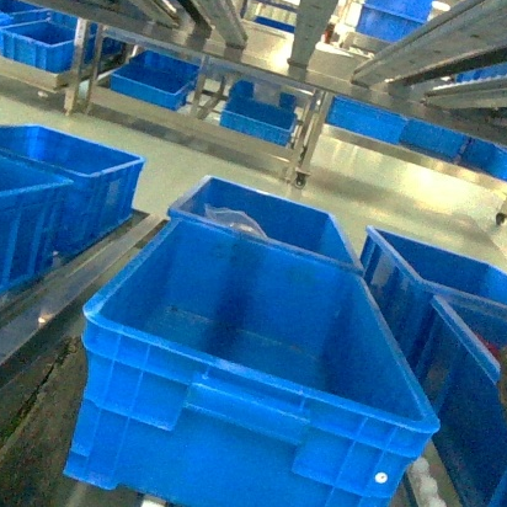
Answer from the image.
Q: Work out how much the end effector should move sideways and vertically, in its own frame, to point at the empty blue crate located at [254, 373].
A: right: 0.9 cm, down: 23.8 cm
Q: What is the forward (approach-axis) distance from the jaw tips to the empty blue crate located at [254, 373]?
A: 20.6 cm
